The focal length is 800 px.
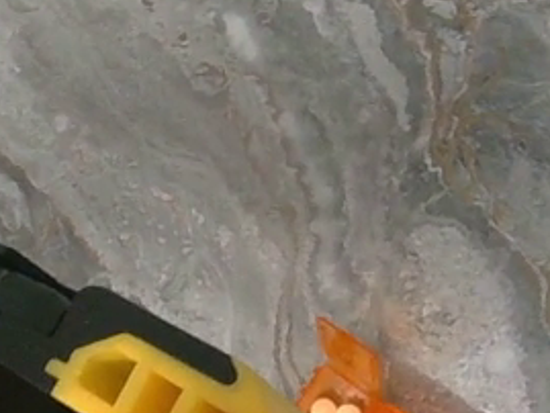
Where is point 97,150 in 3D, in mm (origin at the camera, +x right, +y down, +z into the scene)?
(-99, -31, 436)

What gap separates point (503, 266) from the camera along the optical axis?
13.67 inches

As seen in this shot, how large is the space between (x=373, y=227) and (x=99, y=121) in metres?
0.167

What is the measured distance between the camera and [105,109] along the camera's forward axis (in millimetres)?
439

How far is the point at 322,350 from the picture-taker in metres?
0.365

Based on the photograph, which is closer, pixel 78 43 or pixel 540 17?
pixel 540 17

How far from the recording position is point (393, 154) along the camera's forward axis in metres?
0.375

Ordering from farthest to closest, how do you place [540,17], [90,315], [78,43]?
[78,43]
[540,17]
[90,315]

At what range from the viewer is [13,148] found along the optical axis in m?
0.458

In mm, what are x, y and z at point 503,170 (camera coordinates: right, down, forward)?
(94, -14, 356)

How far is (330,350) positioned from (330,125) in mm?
115

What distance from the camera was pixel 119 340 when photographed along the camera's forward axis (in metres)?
0.156

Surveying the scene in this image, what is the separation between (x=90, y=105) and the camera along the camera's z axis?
44.4cm

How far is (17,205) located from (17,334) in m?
0.301

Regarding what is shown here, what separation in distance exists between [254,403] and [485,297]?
216 mm

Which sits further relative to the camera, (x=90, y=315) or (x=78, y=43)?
(x=78, y=43)

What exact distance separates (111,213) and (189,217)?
4.7cm

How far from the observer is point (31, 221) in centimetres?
44.0

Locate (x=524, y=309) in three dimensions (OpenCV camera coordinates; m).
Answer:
(0.099, 0.042, 0.340)

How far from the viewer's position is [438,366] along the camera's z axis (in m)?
0.346

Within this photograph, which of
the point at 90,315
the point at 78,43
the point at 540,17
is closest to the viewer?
the point at 90,315

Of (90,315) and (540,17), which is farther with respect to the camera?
(540,17)

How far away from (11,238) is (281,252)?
0.165 m
